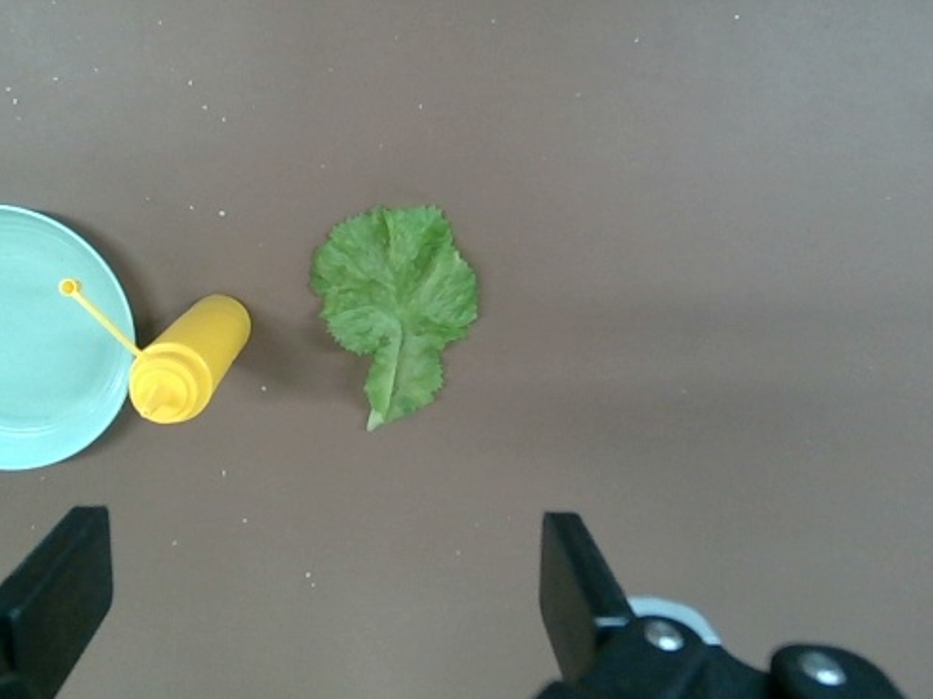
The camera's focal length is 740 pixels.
what sideways move puts the gripper in line with the leaf at <396, 285>? right: 1.0 in
Give the along-axis distance from the fingertip plane to the leaf at <396, 285>. roughly 14.8 in
Are the gripper fingertips closer than 6 in to the yellow squeeze bottle at <179, 371>? (Y/N) N
